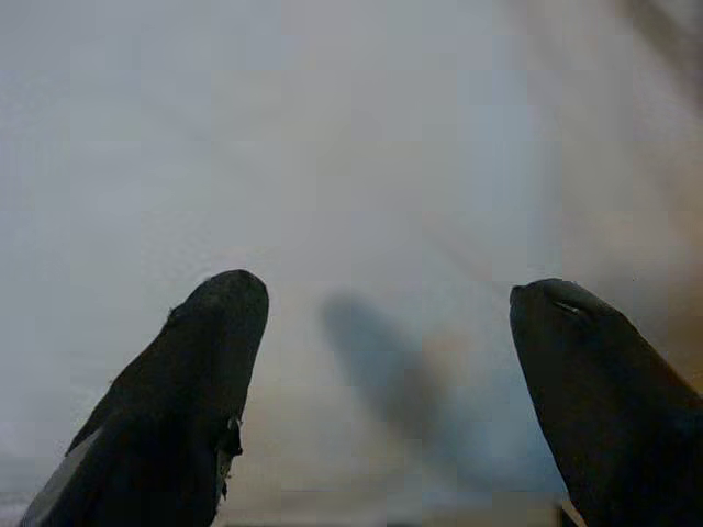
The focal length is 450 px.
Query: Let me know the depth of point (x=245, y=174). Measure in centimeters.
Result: 17
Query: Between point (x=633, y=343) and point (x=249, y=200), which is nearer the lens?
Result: point (x=633, y=343)
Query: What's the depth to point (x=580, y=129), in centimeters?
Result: 14
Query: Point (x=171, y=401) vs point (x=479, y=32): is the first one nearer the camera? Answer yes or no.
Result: yes
